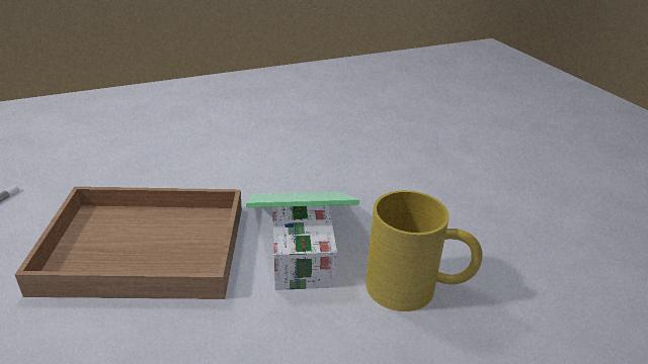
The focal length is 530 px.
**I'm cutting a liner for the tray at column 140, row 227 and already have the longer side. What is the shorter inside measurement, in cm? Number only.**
14

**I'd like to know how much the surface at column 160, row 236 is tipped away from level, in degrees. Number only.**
0

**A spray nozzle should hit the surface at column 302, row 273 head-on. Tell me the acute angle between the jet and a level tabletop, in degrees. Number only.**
0

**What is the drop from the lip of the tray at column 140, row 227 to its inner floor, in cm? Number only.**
2

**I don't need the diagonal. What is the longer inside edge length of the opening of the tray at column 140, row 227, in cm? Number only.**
18

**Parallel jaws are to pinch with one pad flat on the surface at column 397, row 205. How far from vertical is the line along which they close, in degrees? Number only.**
90

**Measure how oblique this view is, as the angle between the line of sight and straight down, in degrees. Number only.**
57

